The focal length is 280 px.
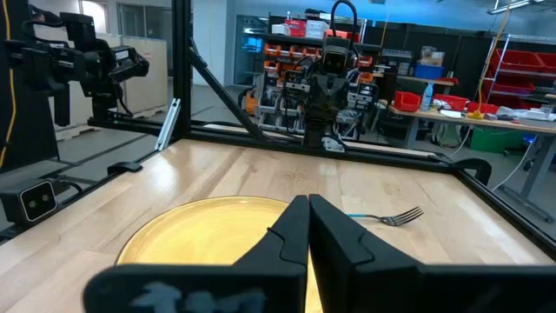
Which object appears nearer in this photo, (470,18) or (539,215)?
(539,215)

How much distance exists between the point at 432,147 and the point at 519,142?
1547 millimetres

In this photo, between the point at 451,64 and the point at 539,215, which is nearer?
the point at 539,215

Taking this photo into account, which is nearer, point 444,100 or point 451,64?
point 444,100

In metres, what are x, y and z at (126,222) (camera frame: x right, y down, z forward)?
(-0.215, 0.090, 0.394)

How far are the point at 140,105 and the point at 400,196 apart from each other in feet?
11.800

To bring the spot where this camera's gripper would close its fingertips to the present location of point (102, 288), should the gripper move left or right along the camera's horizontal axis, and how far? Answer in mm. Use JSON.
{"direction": "left", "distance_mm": 33}

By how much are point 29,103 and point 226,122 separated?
7.330 feet

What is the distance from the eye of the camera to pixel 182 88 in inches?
28.44

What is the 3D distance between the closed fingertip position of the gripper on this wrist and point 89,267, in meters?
0.316

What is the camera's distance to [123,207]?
0.428 m

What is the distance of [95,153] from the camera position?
2.696 metres

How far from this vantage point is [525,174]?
3318 millimetres

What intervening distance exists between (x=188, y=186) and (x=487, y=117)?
2674 millimetres

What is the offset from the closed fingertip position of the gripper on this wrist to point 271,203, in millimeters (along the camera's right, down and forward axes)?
(-22, 54, 337)

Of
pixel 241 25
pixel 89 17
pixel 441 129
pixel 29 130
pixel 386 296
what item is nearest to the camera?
pixel 386 296

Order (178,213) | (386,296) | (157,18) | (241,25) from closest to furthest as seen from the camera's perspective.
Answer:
(386,296)
(178,213)
(157,18)
(241,25)

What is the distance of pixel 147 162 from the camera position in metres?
0.595

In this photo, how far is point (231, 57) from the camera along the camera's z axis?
4.970 meters

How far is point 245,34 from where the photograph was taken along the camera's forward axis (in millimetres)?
4824

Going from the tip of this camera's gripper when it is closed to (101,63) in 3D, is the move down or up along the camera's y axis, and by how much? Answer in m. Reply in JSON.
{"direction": "up", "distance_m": 0.267}

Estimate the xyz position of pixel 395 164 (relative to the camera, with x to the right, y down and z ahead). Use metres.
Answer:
(0.304, 0.017, 0.729)

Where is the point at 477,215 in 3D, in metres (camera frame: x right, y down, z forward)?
(0.372, 0.107, 0.520)

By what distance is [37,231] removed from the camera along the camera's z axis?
1.162 ft

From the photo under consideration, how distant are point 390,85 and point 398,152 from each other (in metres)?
2.194

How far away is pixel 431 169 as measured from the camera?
720mm

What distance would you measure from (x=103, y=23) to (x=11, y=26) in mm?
2367
